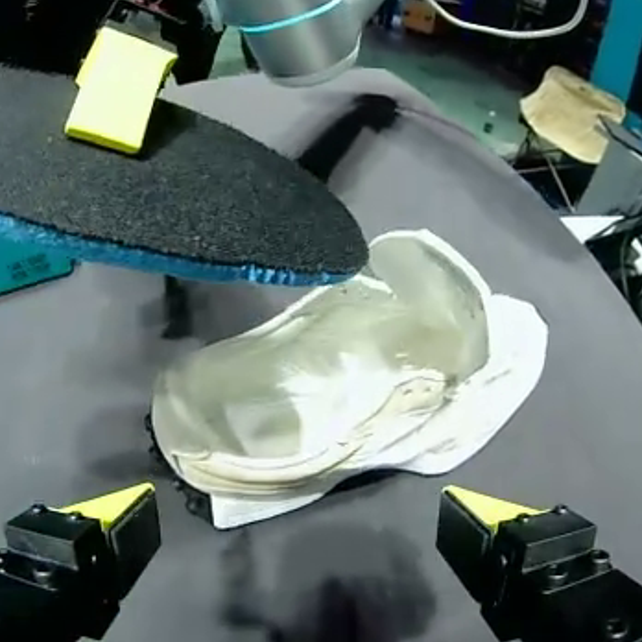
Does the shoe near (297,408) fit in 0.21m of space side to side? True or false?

true

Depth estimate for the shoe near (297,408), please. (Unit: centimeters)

Depth: 20.6cm.

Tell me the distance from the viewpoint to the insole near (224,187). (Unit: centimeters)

About 9.6cm from the camera.

